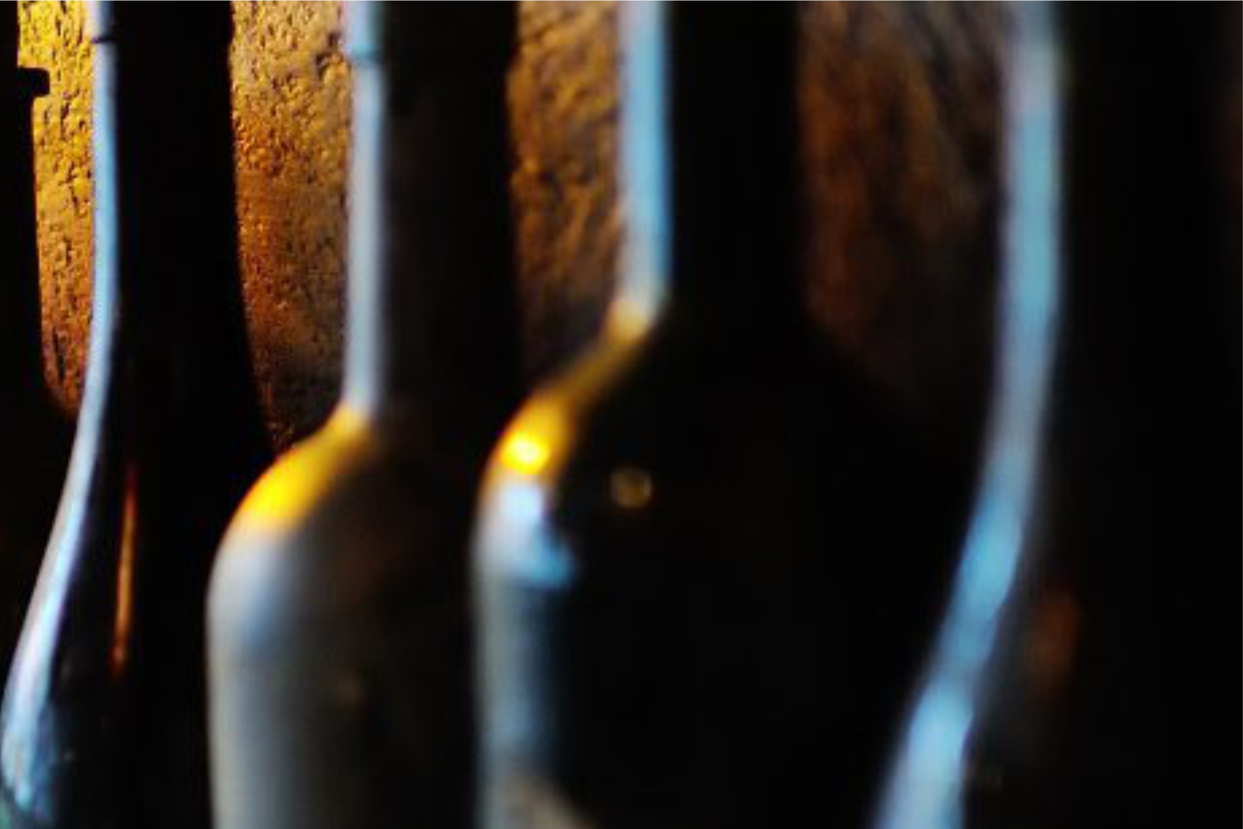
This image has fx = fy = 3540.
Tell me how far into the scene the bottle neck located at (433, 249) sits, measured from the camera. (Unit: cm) Roughly 60.8 cm
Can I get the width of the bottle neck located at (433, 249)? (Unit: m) Roughly 0.028 m
